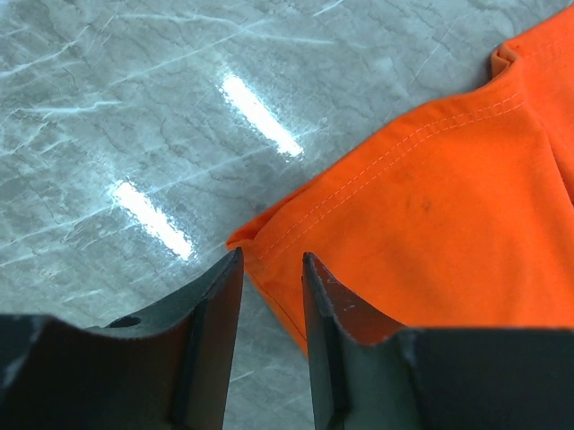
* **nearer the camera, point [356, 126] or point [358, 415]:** point [358, 415]
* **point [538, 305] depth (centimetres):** 19.7
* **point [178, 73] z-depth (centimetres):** 15.8
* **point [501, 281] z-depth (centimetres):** 19.1
